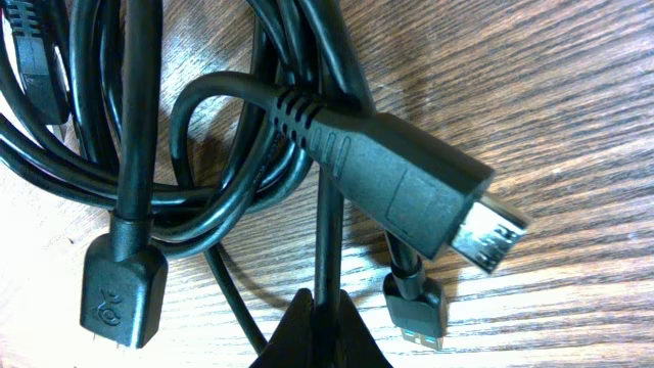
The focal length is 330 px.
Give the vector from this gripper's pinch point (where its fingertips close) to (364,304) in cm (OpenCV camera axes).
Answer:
(1.4, 0.5, 1.5)

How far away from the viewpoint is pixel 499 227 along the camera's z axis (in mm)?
49

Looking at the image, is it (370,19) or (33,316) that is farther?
(33,316)

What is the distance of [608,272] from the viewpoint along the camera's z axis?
7.1 cm

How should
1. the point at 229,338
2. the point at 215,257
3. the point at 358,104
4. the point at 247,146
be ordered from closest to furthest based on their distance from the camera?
1. the point at 358,104
2. the point at 247,146
3. the point at 215,257
4. the point at 229,338

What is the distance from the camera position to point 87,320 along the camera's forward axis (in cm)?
6.9

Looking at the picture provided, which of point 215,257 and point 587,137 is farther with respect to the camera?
point 215,257

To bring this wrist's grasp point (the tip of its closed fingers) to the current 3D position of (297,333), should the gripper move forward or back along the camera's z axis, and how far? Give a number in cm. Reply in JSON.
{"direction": "back", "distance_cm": 2.9}

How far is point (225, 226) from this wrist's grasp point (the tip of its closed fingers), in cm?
3.6

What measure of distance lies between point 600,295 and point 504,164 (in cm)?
3.7

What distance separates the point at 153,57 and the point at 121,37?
0.250 ft

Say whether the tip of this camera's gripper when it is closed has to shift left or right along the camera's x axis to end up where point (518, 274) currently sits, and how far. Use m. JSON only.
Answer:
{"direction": "right", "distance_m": 0.048}

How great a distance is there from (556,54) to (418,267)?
0.054 metres

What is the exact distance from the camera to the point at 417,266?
8.2 centimetres

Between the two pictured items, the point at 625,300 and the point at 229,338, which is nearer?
the point at 625,300

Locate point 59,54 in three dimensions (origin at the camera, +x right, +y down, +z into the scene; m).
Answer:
(-0.097, -0.047, 0.120)

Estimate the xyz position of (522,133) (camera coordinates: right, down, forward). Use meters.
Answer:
(0.042, -0.011, 0.069)

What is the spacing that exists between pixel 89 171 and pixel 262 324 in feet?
0.297

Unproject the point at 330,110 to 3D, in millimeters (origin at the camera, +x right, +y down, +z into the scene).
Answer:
(1, -13, 61)

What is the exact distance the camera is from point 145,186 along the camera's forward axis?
63 mm

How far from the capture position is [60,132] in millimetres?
161

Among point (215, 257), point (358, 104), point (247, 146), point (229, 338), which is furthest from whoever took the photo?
point (229, 338)

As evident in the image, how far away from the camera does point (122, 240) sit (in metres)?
0.064

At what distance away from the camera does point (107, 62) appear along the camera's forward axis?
0.117 m

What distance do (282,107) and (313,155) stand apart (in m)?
0.012

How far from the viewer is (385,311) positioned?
107 mm

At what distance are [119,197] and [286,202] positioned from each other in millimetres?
54
